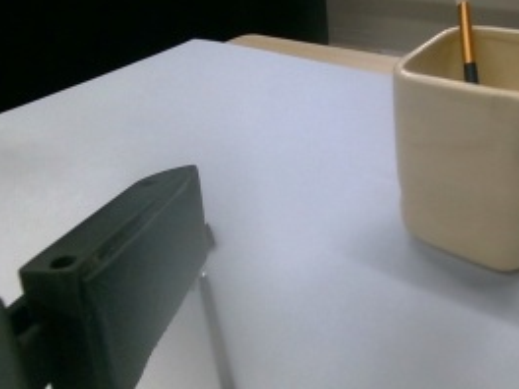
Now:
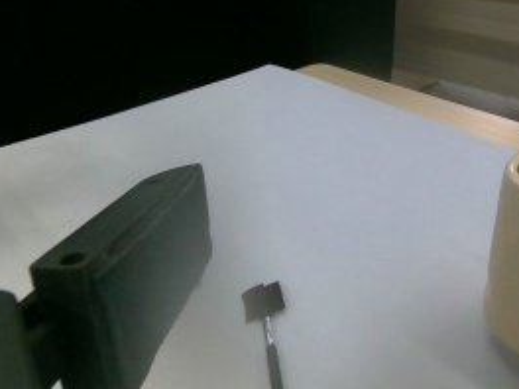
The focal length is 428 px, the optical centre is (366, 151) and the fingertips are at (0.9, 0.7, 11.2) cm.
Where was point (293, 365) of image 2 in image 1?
[225, 291]
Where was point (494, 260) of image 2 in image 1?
[399, 161]
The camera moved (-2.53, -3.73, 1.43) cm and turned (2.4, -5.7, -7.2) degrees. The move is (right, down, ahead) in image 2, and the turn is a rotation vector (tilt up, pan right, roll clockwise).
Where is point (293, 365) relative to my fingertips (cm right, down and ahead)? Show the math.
Same point in image 1: (225, 291)
Lens distortion: small
With the camera's turn undone = (225, 291) rotated by (-2.4, 5.7, 7.2) degrees = (252, 291)
Parallax in y = 291 - 365 = -74 px
Pixels from centre = 291 - 151 = 140 px
Depth = (focal length * move down - pixels from centre * move ahead) / parallax = (428 * (-3.73) - 140 * 1.43) / (-74) = (-1596.44 - 200.2) / (-74) = -1796.64 / (-74) = 24.3 cm
Right of the camera = (x - centre x) * depth / focal length = (293 - 366) * 24.3 / 428 = -4.1 cm
Down from the camera = (y - centre y) * depth / focal length = (365 - 151) * 24.3 / 428 = 12.2 cm
From the fingertips = (right, down, depth) - fingertips = (-4.1, 12.2, 24.3) - (0.9, 0.7, 11.2) = (-5.0, 11.5, 13.1) cm
Between the fingers? no
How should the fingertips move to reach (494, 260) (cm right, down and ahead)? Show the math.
Same point in image 1: (399, 161)
Lens distortion: small
With the camera's turn undone = (399, 161) rotated by (-2.4, 5.7, 7.2) degrees = (440, 186)
Parallax in y = 186 - 260 = -74 px
Pixels from centre = 186 - 151 = 35 px
Depth = (focal length * move down - pixels from centre * move ahead) / parallax = (428 * (-3.73) - 35 * 1.43) / (-74) = (-1596.44 - 50.05) / (-74) = -1646.49 / (-74) = 22.2 cm
Right of the camera = (x - centre x) * depth / focal length = (494 - 366) * 22.2 / 428 = 6.6 cm
Down from the camera = (y - centre y) * depth / focal length = (260 - 151) * 22.2 / 428 = 5.7 cm
From the fingertips = (right, down, depth) - fingertips = (6.6, 5.7, 22.2) - (0.9, 0.7, 11.2) = (5.7, 5.0, 11.0) cm
Between the fingers? no
